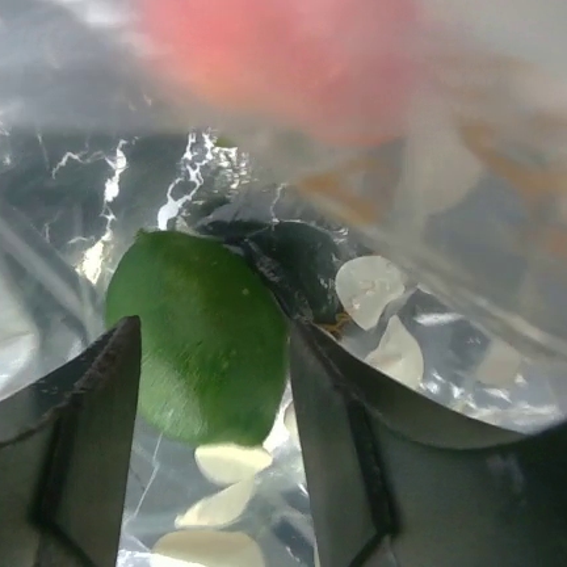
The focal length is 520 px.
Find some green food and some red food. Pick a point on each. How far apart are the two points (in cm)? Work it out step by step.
Green food: at (214, 323), depth: about 17.9 cm
Red food: at (284, 29), depth: about 17.3 cm
Offset in the image plane: about 10.3 cm
Depth offset = 17.9 - 17.3 = 0.6 cm
Straight-line distance = sqrt(offset in the image plane^2 + depth offset^2) = sqrt(10.3^2 + 0.6^2) = 10.3 cm
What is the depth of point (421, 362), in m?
0.192
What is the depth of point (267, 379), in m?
0.183
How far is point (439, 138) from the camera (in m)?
0.159
